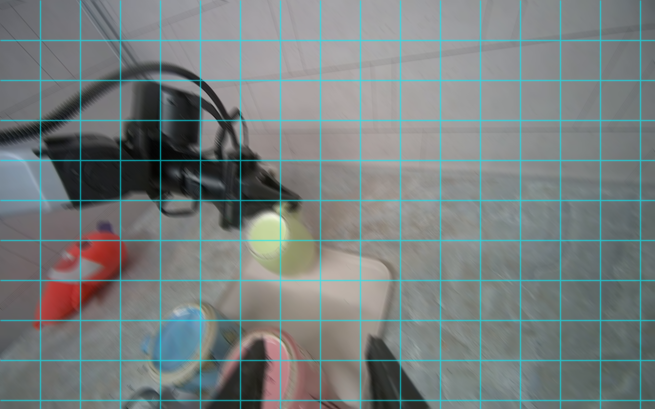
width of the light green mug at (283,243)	7.8 centimeters.
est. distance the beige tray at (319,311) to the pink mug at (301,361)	13.7 centimeters.
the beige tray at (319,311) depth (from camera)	36.0 centimeters.
